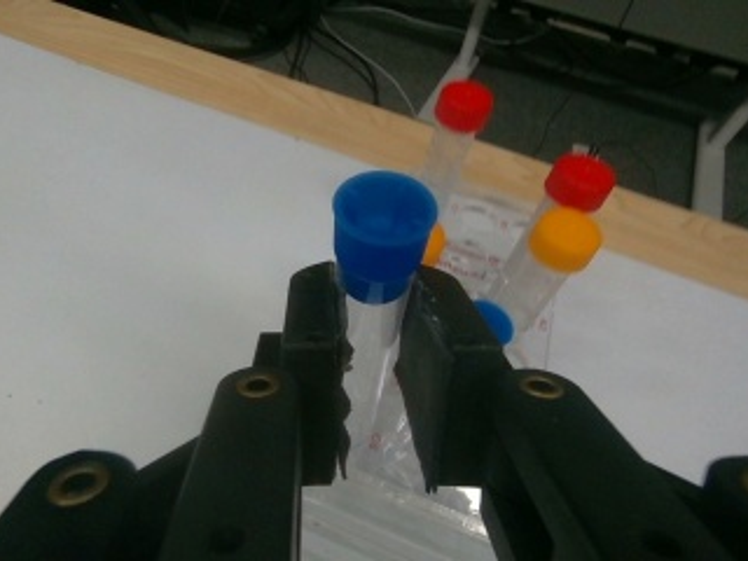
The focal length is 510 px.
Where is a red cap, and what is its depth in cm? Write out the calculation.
Position in the image: (463, 111)
Edge pixels: (441, 98), (489, 114)
Size in pixels = √((489 − 441)² + (114 − 98)²) = 51 px
Actual size ≈ 2.0 cm
Distance from the camera = focal length × actual size / size in pixels = 510 × 2.0 / 51 = 20.0 cm
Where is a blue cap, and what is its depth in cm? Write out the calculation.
Position in the image: (384, 202)
Edge pixels: (335, 237), (426, 237)
Size in pixels = 426 − 335 = 91 px
Actual size ≈ 1.2 cm
Distance from the camera = focal length × actual size / size in pixels = 510 × 1.2 / 91 = 6.7 cm
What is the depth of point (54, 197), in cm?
32.2
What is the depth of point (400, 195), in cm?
6.9
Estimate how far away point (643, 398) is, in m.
0.269
